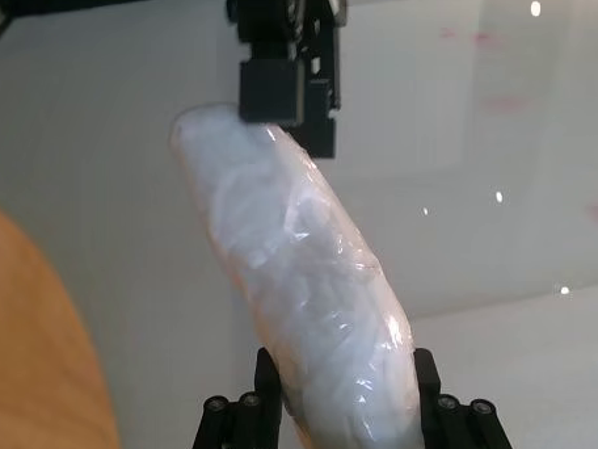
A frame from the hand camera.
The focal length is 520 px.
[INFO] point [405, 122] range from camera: 1.22 m
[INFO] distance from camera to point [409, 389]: 0.14 m
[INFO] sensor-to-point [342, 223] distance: 0.15 m
